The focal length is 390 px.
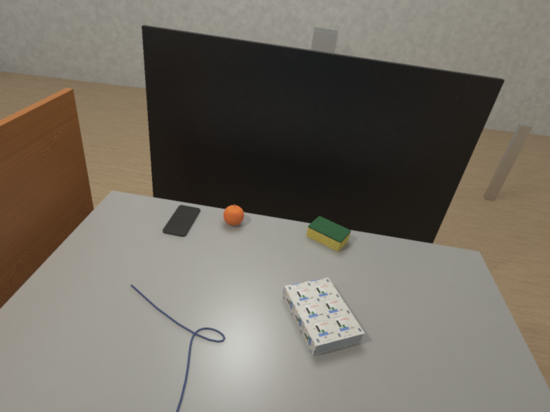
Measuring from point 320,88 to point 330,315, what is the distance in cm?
77.8

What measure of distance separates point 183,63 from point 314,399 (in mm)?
1096

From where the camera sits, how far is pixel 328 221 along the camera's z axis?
1.142 meters

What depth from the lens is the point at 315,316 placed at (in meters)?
0.842

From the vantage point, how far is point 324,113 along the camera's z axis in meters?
1.340

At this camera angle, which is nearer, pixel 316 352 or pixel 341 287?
pixel 316 352

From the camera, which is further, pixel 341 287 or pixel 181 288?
pixel 341 287

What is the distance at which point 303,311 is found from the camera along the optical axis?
0.851 m

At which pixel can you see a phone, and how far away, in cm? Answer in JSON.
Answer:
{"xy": [181, 220], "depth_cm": 111.2}

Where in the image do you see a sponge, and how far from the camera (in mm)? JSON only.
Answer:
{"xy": [328, 233], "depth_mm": 1091}

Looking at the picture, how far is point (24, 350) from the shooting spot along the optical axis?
2.404 feet

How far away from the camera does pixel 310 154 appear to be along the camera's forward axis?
1431mm

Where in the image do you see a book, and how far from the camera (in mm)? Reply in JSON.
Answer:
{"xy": [322, 316], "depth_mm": 846}

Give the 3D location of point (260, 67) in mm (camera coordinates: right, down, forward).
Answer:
(-47, -461, 1282)

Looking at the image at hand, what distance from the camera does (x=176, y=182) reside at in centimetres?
156.7

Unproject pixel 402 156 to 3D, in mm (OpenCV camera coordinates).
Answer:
(460, -177, 1392)

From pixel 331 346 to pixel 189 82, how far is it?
989 mm

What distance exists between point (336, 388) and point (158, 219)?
668mm

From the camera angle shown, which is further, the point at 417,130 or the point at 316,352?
the point at 417,130

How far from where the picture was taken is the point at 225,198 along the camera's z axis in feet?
5.189
